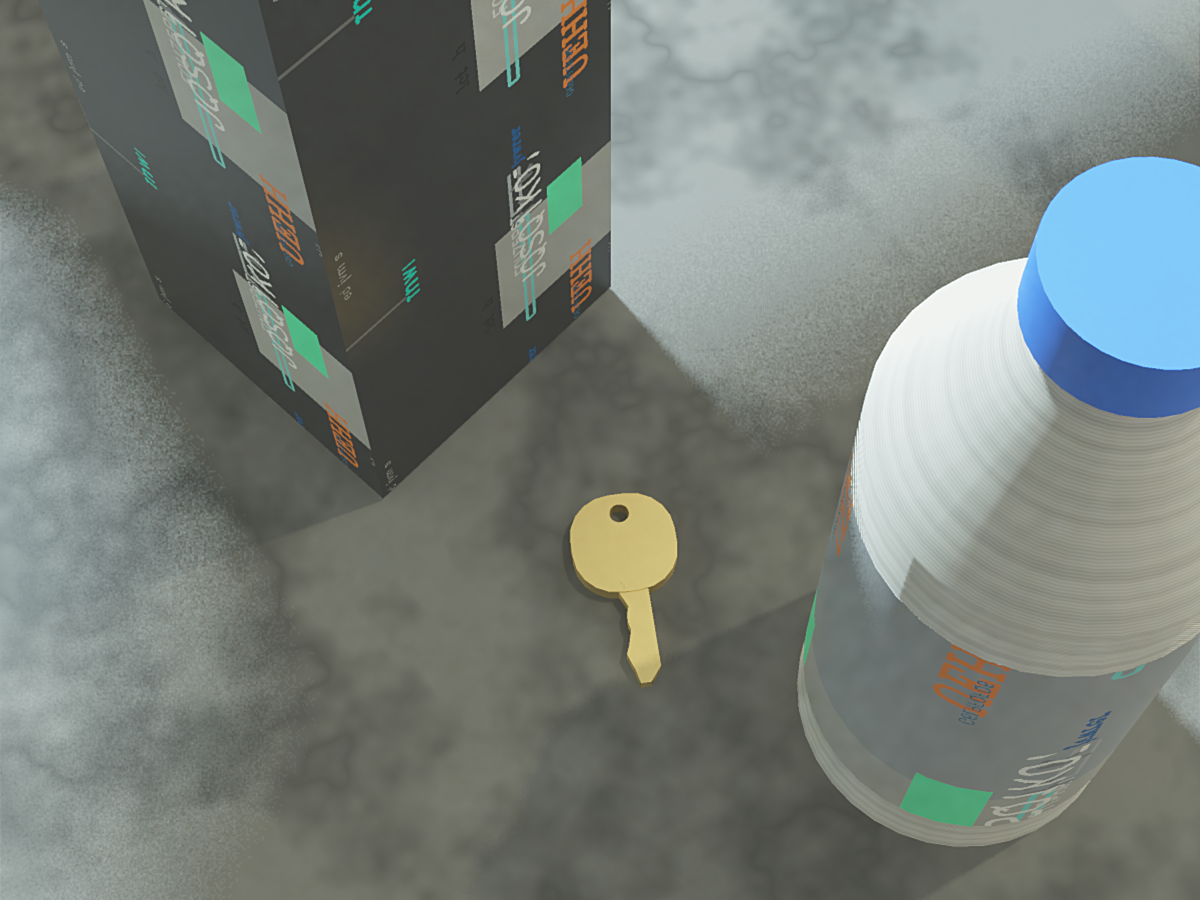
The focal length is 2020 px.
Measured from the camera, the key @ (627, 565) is forty centimetres away.
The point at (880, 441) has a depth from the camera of twenty-nine centimetres.
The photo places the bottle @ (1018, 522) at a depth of twenty-seven centimetres.
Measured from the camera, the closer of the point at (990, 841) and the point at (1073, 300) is the point at (1073, 300).
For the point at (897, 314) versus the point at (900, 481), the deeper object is the point at (897, 314).
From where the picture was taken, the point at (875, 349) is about forty-three centimetres away.
